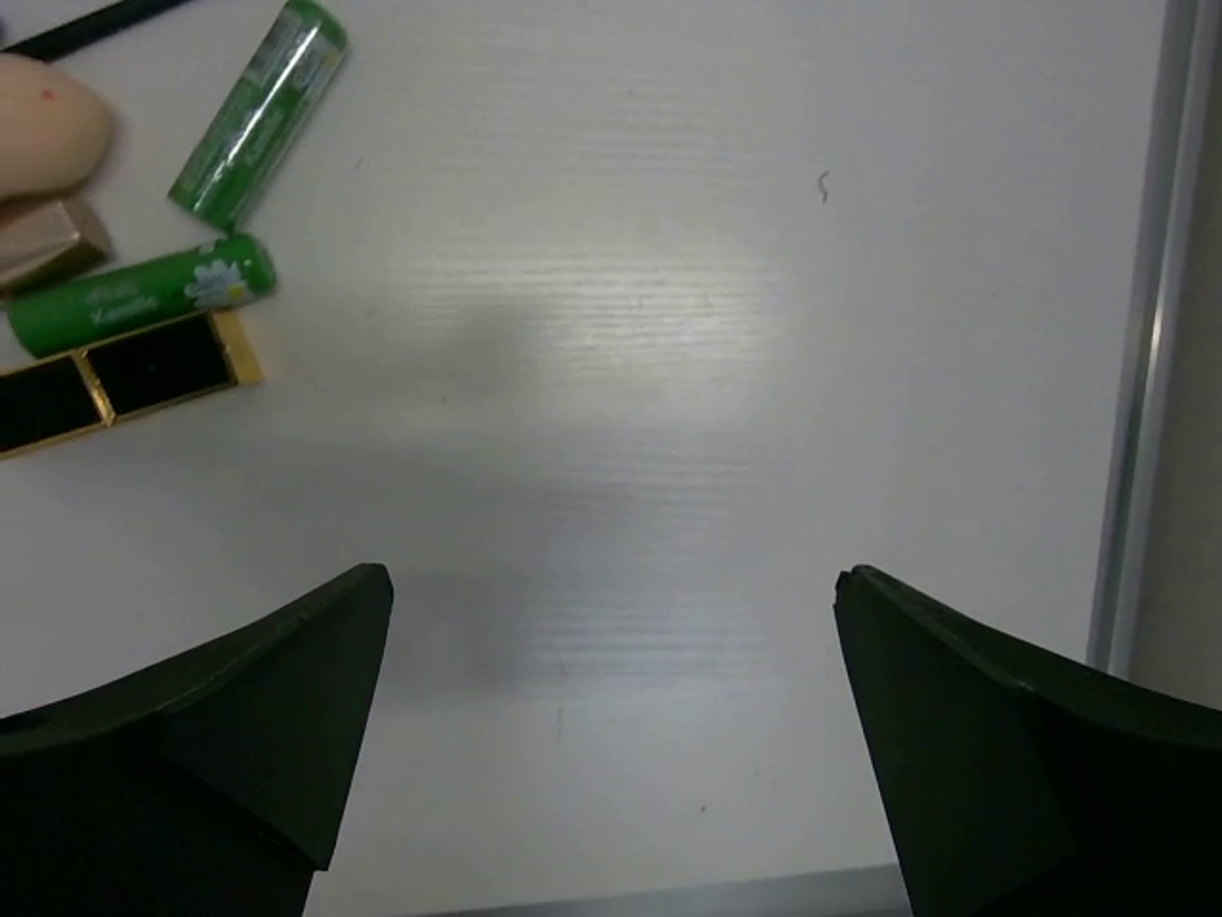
the green tube @ (218, 276) width, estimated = 1.6 cm
